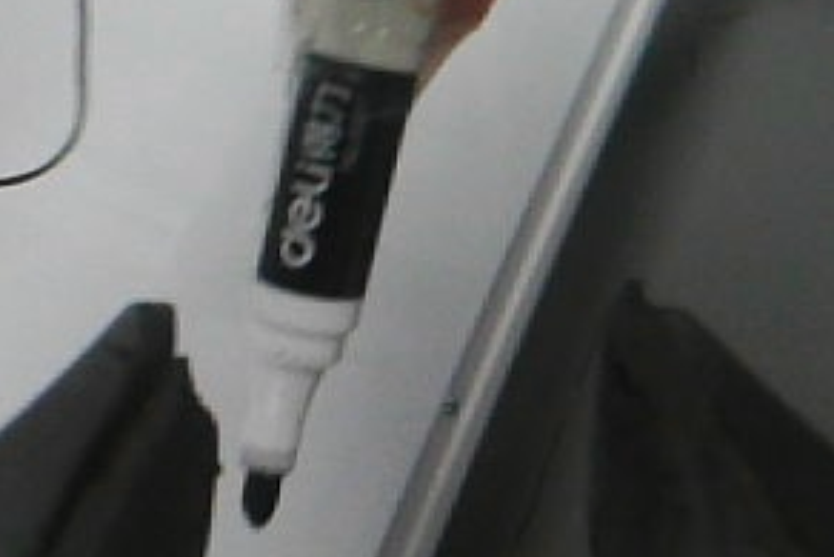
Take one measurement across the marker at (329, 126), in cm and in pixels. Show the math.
Actual size ≈ 1.3 cm
Edge pixels: (291, 116), (399, 145)
Size in the image = √((399 − 291)² + (145 − 116)²) = 112 px
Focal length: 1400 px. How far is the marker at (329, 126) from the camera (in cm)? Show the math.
Depth = focal length × actual size / size in the image = 1400 × 1.3 / 112 = 16.2 cm
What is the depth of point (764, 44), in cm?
127.4
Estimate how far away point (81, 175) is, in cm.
36.5
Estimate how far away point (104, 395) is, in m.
0.10
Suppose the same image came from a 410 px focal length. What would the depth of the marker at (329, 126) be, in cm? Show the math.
Depth = focal length × actual size / size in the image = 410 × 1.3 / 112 = 4.8 cm
